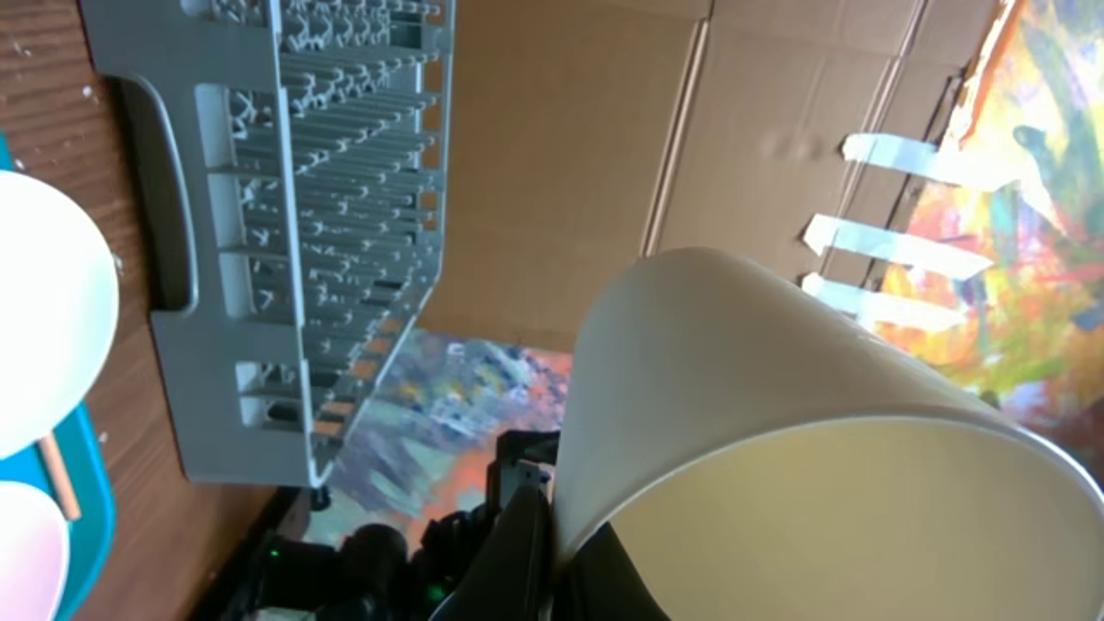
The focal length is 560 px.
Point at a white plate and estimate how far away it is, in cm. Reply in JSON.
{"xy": [59, 282], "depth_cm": 25.5}
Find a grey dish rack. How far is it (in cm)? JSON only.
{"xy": [278, 252], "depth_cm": 37.0}
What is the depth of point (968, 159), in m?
0.919
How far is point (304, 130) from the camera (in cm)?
48.0
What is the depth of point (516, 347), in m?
1.069
